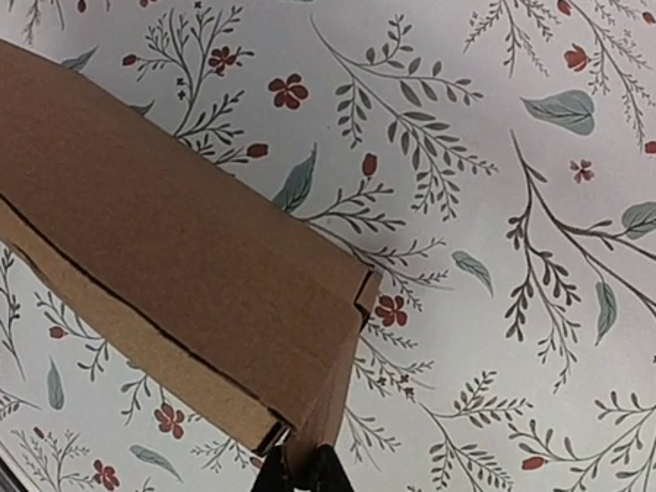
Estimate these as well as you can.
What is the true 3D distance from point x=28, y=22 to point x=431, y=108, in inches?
~9 inches
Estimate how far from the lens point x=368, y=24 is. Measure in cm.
~20 centimeters
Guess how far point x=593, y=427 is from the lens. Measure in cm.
~20 centimeters
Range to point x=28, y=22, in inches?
~9 inches
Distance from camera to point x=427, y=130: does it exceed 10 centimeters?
yes
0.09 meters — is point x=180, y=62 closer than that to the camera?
no
